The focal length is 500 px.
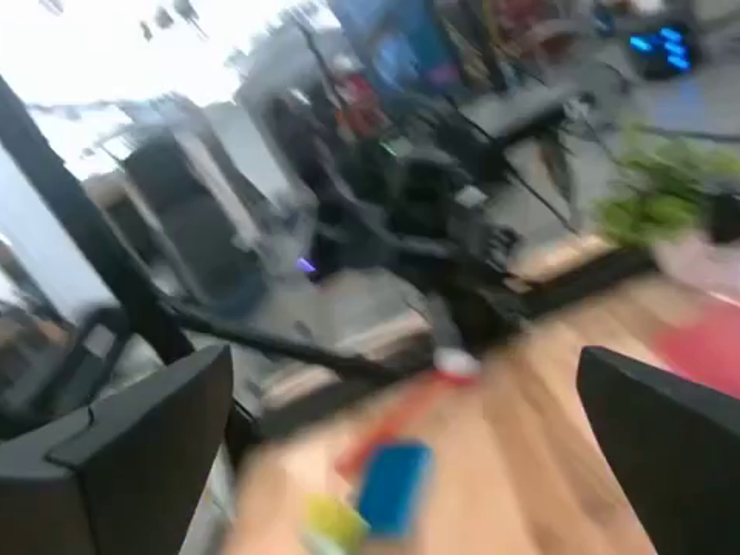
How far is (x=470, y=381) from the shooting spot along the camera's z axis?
1.862ft

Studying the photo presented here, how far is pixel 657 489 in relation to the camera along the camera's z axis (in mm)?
84

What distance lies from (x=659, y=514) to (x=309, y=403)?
65.3 cm

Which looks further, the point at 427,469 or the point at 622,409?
the point at 427,469

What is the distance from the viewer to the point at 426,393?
591 millimetres

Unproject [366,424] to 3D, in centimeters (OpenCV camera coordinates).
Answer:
(-0.5, 17.5, 59.5)

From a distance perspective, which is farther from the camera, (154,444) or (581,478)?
(581,478)

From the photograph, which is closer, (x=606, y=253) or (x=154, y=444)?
(x=154, y=444)

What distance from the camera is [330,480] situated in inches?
21.20

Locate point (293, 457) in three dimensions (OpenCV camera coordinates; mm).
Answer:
(-95, 222, 616)

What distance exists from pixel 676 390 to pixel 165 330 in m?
0.646

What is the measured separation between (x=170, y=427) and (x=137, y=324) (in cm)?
60.9

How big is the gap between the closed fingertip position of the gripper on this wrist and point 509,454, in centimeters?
38.6

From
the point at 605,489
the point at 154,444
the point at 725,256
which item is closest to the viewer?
the point at 154,444

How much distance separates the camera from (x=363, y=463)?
53.1 cm

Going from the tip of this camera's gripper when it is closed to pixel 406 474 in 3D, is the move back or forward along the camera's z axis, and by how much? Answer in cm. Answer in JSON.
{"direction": "forward", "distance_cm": 37.3}

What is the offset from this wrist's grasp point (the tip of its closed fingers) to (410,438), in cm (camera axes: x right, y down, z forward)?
(3.5, 15.3, 42.6)

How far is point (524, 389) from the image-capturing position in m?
0.513

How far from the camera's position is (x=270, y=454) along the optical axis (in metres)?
0.646

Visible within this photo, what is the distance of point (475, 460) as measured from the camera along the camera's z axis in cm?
46.4

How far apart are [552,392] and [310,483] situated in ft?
0.916

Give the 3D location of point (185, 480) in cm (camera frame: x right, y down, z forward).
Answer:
(-3.2, 3.5, 8.5)

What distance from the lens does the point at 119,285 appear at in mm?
613

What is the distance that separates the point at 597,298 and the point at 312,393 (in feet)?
1.318

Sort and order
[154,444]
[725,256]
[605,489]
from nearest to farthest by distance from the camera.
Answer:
[154,444] → [605,489] → [725,256]

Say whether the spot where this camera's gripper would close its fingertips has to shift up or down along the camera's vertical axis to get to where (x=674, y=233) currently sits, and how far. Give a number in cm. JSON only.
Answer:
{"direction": "up", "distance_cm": 6.7}

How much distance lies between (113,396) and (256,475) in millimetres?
597
